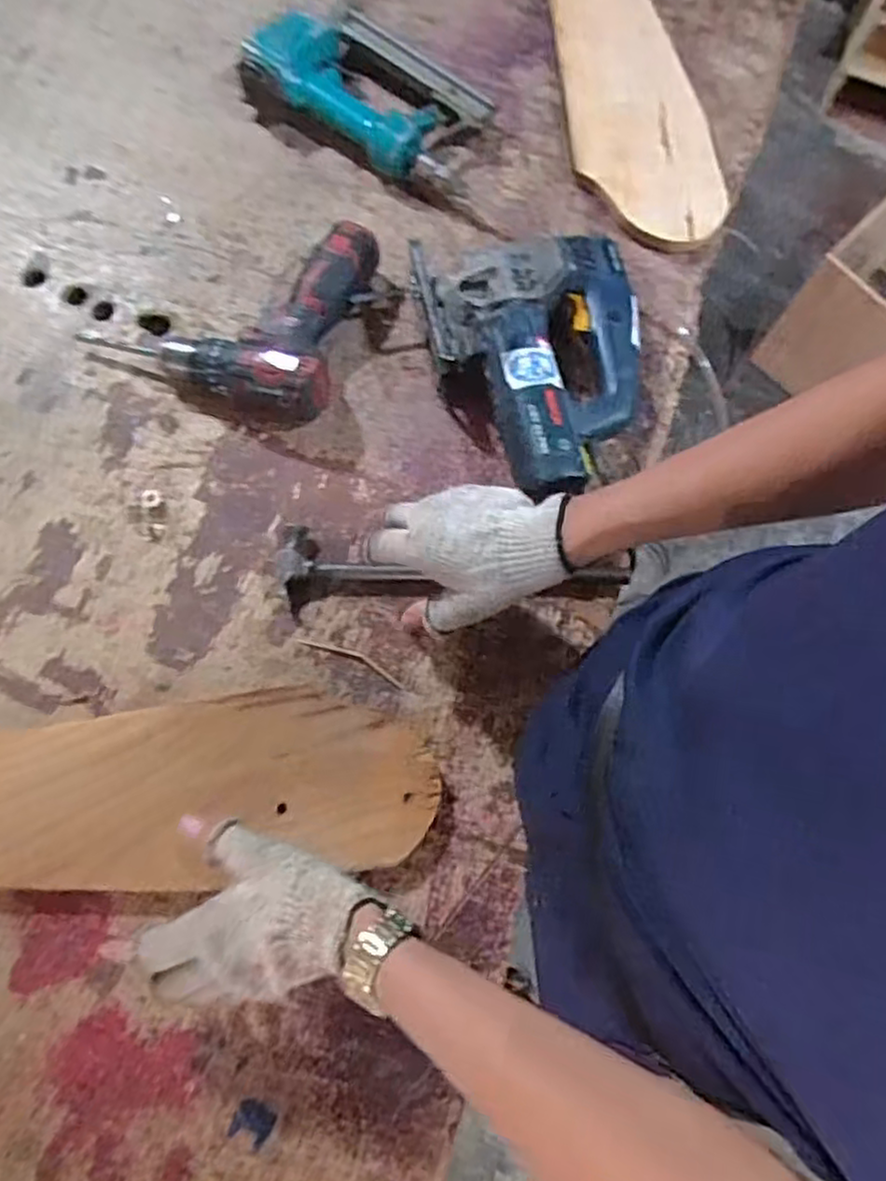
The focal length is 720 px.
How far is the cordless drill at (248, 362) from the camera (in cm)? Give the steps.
Edges: (82, 342), (359, 225)
True size ≈ 28.7 cm
Size in pixels = √((359 − 82)² + (342 − 225)²) = 301 px
Distance from the camera = focal length × true size / size in pixels = 720 × 28.7 / 301 = 68.7 cm
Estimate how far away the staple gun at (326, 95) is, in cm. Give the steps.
Edges: (270, 20), (442, 142)
True size ≈ 22.2 cm
Size in pixels = √((442 − 270)² + (142 − 20)²) = 211 px
Distance from the camera = focal length × true size / size in pixels = 720 × 22.2 / 211 = 75.8 cm
